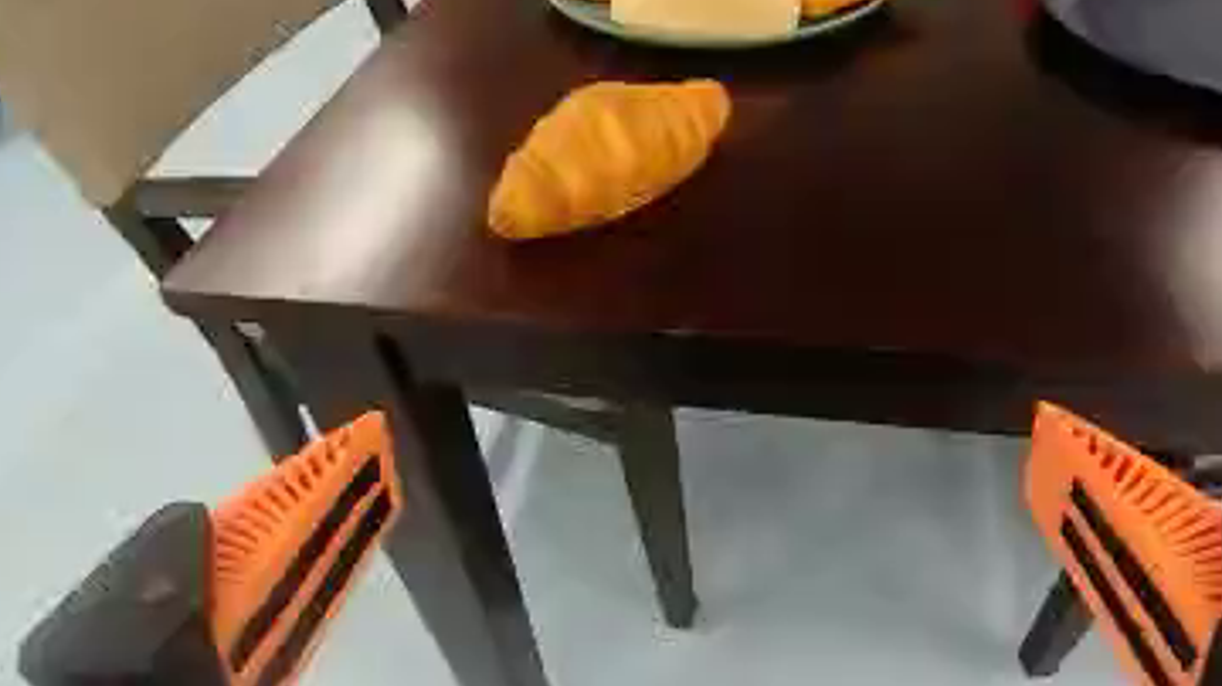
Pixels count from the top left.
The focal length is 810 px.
Do you know how wide the croissant at (605,157) is?
approximately 0.065 m
How far does the camera sit from the dark wooden bench at (1020,222)?
approximately 0.378 m
How much distance lies between the dark wooden bench at (1020,222) and the croissant at (605,157), point to point?
approximately 0.194 m
distance camera the croissant at (605,157)
approximately 0.362 m
